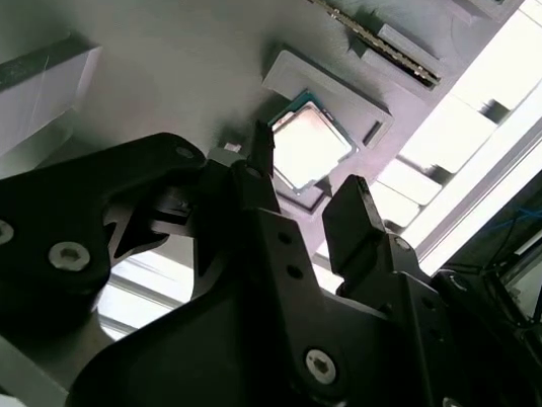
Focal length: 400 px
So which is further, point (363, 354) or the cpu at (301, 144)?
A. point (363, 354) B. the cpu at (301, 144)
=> B
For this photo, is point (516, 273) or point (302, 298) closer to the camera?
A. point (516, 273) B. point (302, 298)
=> B
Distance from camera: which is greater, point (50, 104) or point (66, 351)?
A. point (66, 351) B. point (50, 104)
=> B
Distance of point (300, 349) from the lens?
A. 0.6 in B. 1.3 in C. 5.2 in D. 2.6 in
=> D
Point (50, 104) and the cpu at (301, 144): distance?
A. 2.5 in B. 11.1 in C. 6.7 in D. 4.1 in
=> D
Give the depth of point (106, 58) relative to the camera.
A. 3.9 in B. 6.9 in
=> B
